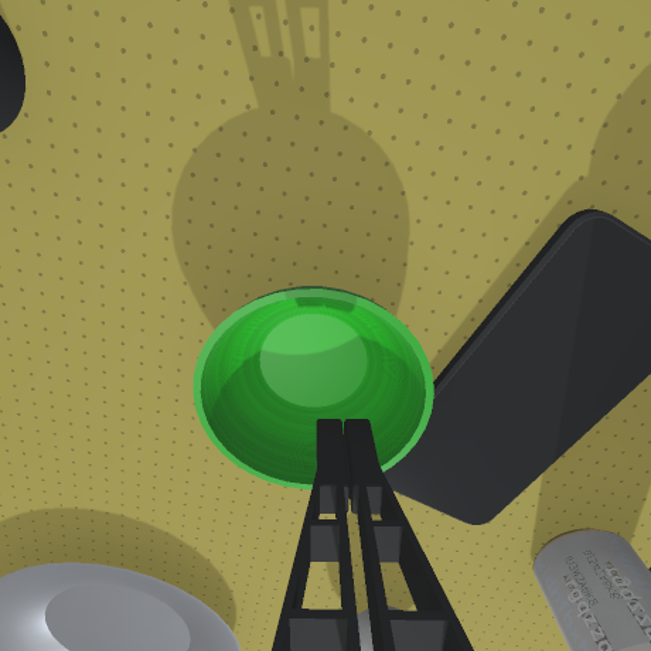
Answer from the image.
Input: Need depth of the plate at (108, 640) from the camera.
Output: 28.6 centimetres
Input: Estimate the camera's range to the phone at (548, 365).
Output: 18.9 centimetres
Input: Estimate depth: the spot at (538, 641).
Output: 28.9 centimetres
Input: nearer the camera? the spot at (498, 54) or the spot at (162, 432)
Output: the spot at (498, 54)
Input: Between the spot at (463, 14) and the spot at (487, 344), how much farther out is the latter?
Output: 4.1 centimetres
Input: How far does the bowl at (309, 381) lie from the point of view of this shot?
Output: 19.7 centimetres
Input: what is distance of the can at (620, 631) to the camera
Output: 19.4 centimetres
